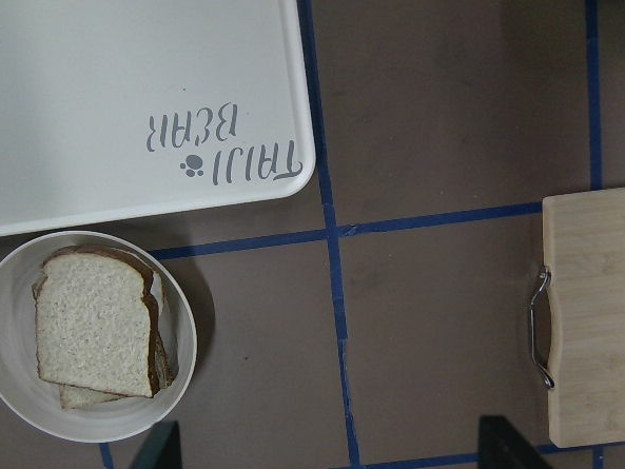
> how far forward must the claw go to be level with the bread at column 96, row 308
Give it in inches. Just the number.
10.0
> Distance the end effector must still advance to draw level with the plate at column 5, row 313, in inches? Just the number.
11.5
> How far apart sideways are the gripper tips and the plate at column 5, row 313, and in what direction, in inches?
10.9 to the left
